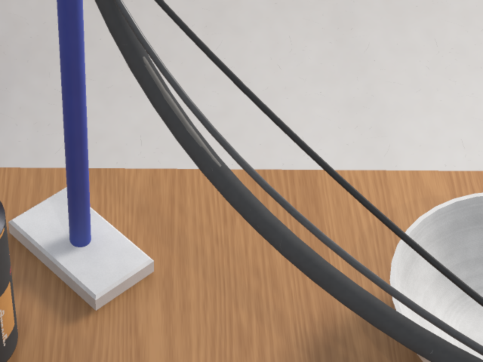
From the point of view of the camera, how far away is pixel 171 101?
2.216ft

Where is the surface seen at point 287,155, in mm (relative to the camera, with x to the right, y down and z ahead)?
(87, -47, 2288)

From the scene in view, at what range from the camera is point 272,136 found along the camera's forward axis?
2322 mm

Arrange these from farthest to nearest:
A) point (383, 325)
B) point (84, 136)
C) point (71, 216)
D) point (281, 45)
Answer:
1. point (281, 45)
2. point (71, 216)
3. point (84, 136)
4. point (383, 325)

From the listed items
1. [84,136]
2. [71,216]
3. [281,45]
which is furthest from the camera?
[281,45]

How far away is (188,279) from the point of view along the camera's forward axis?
0.848 meters

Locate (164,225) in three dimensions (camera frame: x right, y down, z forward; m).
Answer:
(-0.056, 0.032, 0.883)

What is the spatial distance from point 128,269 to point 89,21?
5.786 ft

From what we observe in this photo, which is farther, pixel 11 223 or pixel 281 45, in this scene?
pixel 281 45

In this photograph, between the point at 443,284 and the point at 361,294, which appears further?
the point at 443,284

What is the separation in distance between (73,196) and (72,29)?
140 mm

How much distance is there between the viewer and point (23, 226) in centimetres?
85.3

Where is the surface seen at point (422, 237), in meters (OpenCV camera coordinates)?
(0.123, 0.038, 0.828)

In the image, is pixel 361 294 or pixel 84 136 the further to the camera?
pixel 84 136

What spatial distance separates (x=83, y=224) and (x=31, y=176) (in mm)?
101

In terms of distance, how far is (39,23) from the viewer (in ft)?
8.269

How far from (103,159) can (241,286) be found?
1.430 m

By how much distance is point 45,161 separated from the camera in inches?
88.08

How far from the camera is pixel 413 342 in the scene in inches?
23.92

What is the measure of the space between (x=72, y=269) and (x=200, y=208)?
0.380 ft

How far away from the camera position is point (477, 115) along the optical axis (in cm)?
240.3

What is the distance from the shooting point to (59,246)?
84.2 cm

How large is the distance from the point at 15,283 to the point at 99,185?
0.110 m
